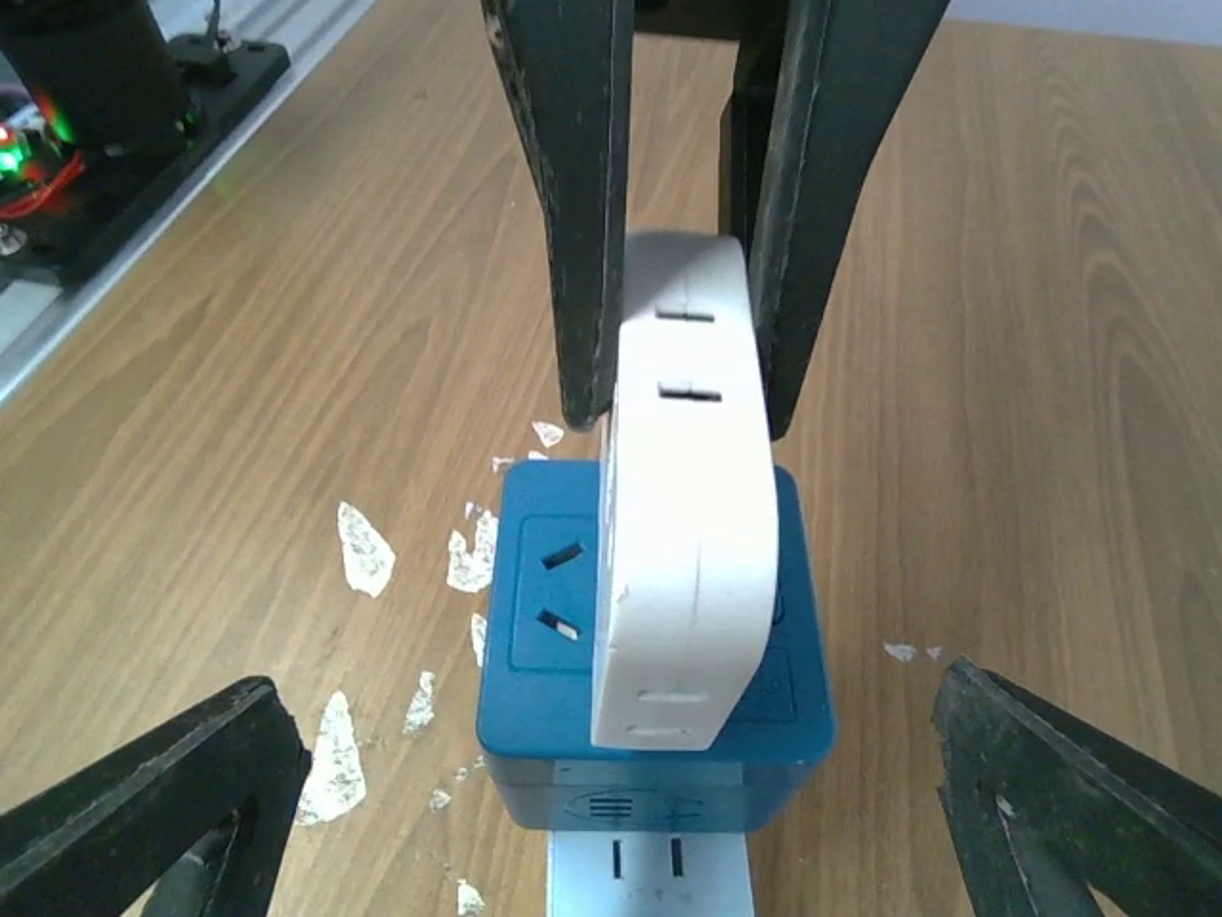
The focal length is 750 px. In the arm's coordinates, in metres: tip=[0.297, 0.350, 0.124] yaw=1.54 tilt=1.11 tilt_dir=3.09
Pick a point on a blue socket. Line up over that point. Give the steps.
Blue socket: at (545, 669)
Where the gripper would land: (617, 718)
Error right in the image: about -0.011 m
Error up in the image: about 0.016 m
Image right, in the arm's axes = (cos(yaw), sin(yaw)) = (cos(1.54), sin(1.54)) = (0.031, 1.000)
Image up, in the arm's axes = (-sin(yaw), cos(yaw)) = (-1.000, 0.031)
Move = error right * image right + error up * image up = -0.011 * (0.031, 1.000) + 0.016 * (-1.000, 0.031) = (-0.016, -0.011) m
New position = tip + move = (0.297, 0.350) + (-0.016, -0.011) = (0.281, 0.339) m
Distance to move = sqrt((-0.016)^2 + (-0.011)^2) = 0.019 m
Already lined up (within 0.02 m)? 0.019 < 0.02, so yes
